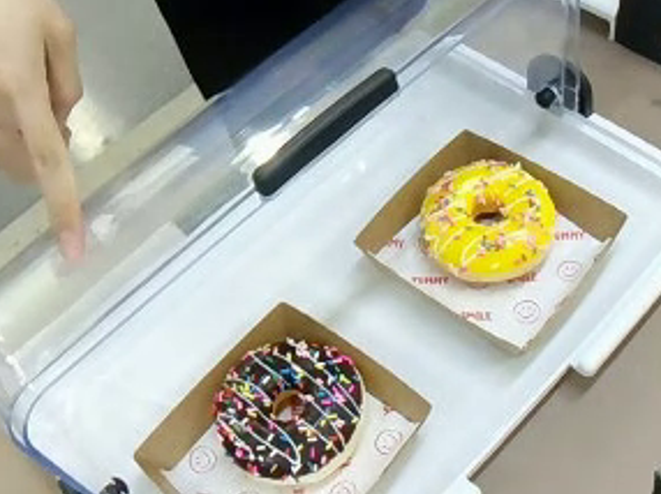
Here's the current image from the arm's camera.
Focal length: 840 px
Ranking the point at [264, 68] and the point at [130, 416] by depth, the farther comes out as the point at [130, 416].
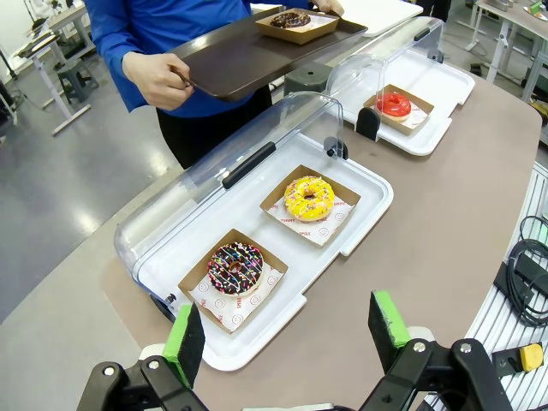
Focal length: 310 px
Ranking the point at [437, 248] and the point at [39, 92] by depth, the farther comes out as the point at [39, 92].
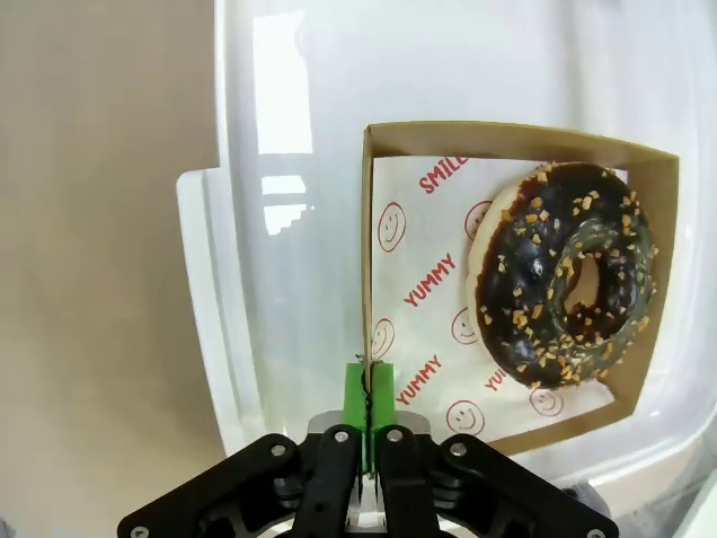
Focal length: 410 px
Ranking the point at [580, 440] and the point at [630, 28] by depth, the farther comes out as the point at [580, 440].
